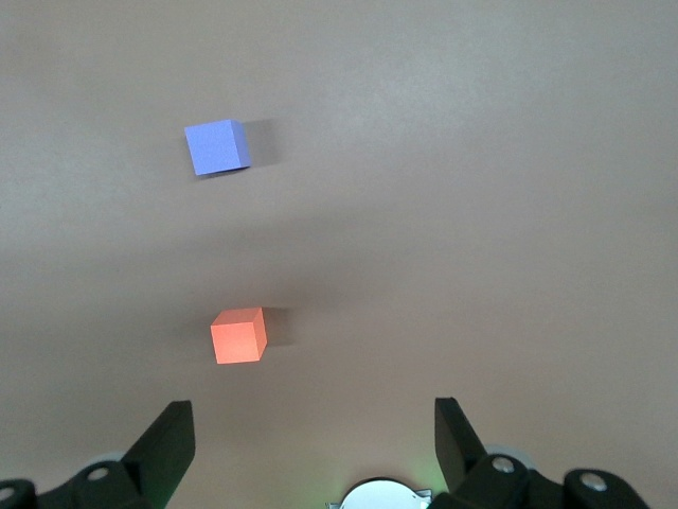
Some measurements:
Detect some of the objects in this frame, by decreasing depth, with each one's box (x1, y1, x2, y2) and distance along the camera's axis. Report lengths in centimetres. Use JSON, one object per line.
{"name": "orange cube", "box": [211, 308, 267, 364], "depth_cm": 57.9}
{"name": "blue cube", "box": [184, 120, 251, 175], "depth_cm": 51.1}

